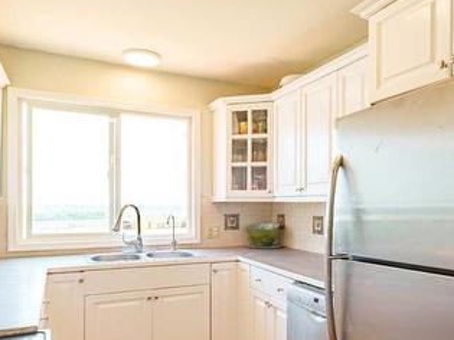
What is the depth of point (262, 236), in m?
3.238
